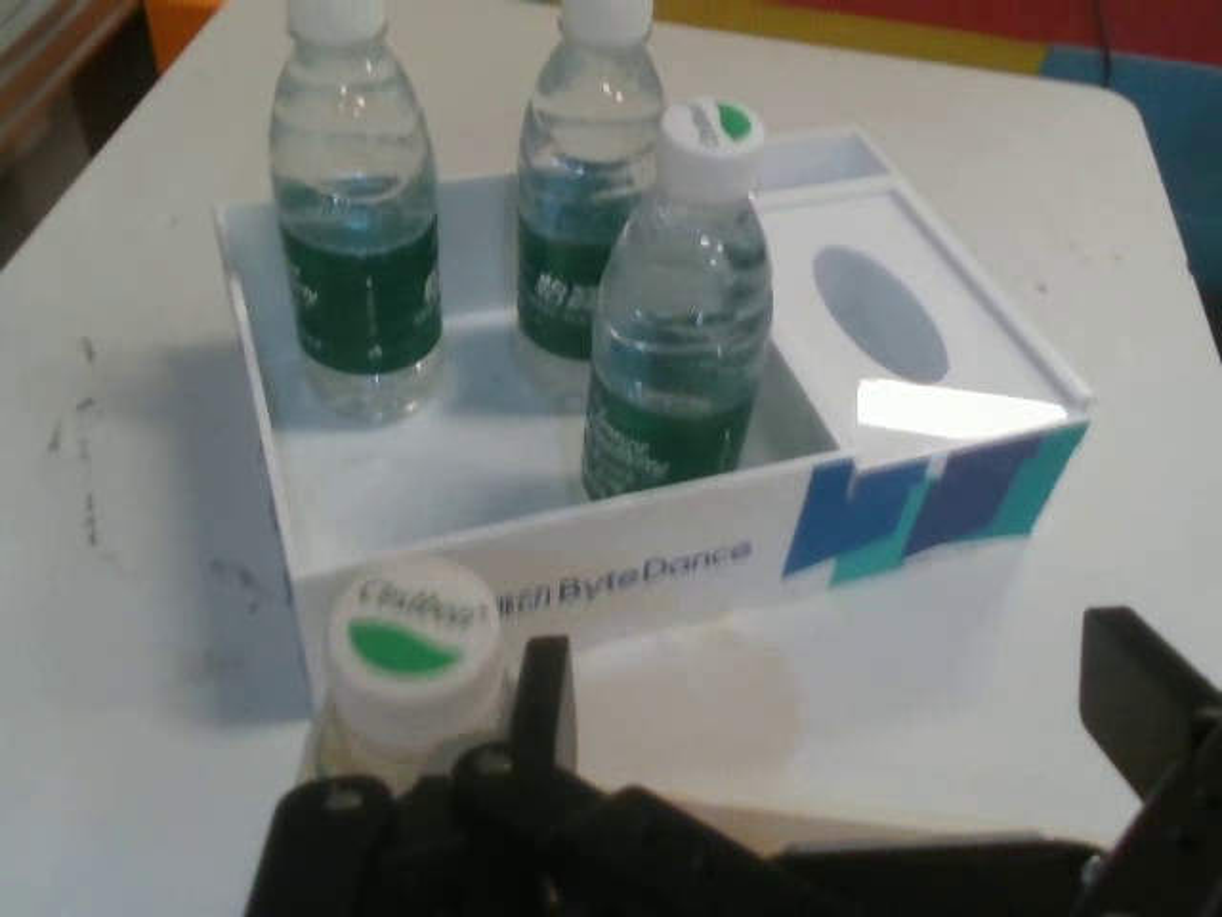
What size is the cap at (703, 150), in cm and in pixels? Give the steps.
True size ≈ 2.9 cm
Edges: (660, 142), (758, 160)
Size in pixels = √((758 − 660)² + (160 − 142)²) = 100 px
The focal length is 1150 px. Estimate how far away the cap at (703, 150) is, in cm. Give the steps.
Depth = focal length × true size ÷ size in pixels = 1150 × 2.9 ÷ 100 = 33.4 cm
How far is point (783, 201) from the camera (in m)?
0.51
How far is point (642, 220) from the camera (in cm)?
36.4
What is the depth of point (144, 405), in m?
0.50
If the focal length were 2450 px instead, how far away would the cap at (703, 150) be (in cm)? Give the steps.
Depth = focal length × true size ÷ size in pixels = 2450 × 2.9 ÷ 100 = 71.0 cm
